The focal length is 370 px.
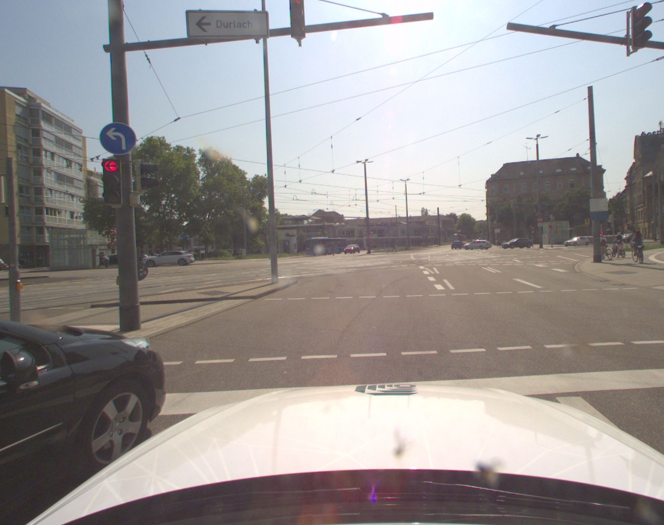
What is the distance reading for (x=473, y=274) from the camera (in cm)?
1736

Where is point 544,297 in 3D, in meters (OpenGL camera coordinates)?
(5.85, -0.96, -9.60)

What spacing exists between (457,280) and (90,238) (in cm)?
4359

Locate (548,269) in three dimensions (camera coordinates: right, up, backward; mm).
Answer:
(11212, -361, -18035)

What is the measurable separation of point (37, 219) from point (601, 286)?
223 ft

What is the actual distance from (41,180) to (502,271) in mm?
63913

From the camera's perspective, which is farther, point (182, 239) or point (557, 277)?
point (182, 239)

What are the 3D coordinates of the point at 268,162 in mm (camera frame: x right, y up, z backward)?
(-2370, 3804, -14667)

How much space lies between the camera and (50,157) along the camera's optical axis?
59982mm

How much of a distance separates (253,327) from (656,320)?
759 cm

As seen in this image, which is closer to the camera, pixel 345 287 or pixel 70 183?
pixel 345 287

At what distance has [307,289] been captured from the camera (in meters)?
13.4

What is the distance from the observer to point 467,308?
842 centimetres

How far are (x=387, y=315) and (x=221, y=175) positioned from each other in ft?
223

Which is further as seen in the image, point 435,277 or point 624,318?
point 435,277

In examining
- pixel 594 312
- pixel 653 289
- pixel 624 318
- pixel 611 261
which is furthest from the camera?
pixel 611 261

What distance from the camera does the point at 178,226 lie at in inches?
2670

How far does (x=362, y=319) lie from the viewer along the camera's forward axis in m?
7.79

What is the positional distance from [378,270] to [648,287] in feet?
40.5

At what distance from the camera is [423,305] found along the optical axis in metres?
8.93

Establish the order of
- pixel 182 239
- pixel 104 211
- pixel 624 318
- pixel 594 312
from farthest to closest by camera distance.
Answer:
pixel 182 239
pixel 104 211
pixel 594 312
pixel 624 318

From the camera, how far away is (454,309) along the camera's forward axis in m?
8.47

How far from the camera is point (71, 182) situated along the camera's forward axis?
65142 mm
